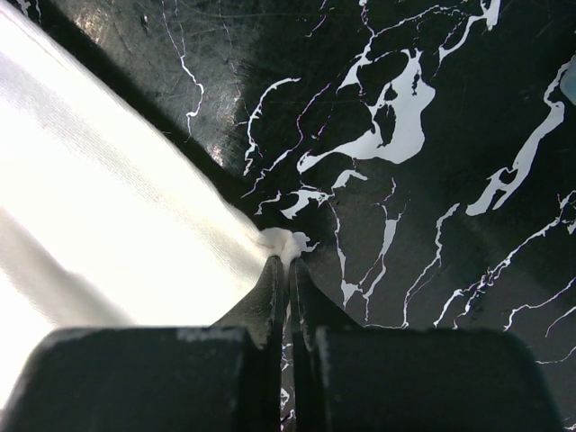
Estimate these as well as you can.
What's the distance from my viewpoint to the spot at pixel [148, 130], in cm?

12.3 cm

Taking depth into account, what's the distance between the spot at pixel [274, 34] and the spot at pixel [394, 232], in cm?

8.9 cm

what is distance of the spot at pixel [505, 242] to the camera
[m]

0.154 m

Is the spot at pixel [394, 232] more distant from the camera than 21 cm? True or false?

False

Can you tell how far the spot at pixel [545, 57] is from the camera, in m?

0.124 m

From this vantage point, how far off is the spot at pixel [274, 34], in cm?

11.7 cm

